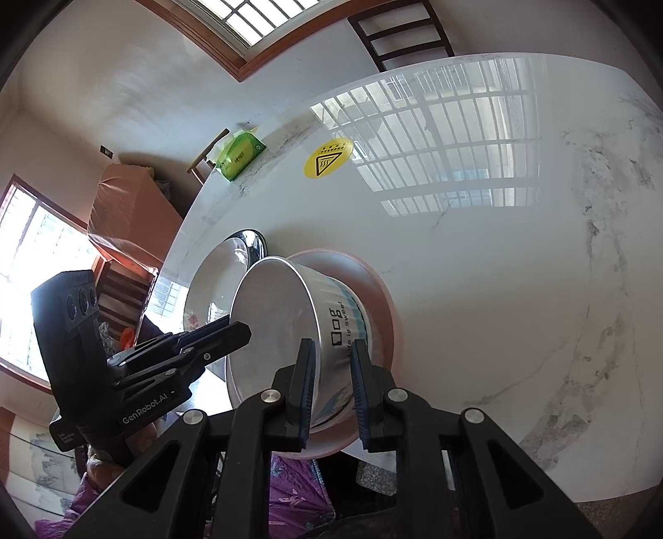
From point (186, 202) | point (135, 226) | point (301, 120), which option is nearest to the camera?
point (301, 120)

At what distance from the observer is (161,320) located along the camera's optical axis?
21.32 inches

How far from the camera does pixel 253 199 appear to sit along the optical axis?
0.476 metres

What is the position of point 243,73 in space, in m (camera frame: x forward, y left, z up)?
(0.958, 0.463, 1.096)

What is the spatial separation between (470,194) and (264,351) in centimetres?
24.3

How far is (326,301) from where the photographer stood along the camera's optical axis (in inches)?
4.53

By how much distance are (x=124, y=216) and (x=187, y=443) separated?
8.315 feet

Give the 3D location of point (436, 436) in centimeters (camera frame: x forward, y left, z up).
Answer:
(5.6, -2.9, -4.3)

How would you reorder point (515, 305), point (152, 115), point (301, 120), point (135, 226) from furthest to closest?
point (135, 226), point (152, 115), point (301, 120), point (515, 305)

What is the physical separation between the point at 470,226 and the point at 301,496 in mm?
463

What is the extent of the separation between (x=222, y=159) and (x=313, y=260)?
0.564 meters

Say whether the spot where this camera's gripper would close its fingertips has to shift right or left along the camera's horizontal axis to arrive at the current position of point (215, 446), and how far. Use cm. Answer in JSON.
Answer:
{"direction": "left", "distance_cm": 3.6}

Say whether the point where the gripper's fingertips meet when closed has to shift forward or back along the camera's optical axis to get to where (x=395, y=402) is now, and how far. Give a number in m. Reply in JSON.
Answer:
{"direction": "back", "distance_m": 0.056}

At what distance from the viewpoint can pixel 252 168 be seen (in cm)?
56.1

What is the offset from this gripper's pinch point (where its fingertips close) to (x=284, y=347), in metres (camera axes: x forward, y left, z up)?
(0.054, 0.035, -0.013)

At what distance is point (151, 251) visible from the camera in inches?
75.70

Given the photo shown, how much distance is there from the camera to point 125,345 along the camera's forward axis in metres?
2.068

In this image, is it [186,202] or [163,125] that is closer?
[163,125]

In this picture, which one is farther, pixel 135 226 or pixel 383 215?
pixel 135 226

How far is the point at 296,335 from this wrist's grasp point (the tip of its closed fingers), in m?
0.058

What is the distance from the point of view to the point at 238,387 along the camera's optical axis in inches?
6.55

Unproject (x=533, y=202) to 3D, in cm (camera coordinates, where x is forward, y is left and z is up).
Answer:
(17.9, -19.4, 7.5)

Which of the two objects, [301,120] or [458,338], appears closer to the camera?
[458,338]

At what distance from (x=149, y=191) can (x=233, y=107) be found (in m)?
1.256

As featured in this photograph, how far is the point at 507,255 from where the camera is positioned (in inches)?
7.14

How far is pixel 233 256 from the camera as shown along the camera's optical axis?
14.81 inches

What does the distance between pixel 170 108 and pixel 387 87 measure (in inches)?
65.00
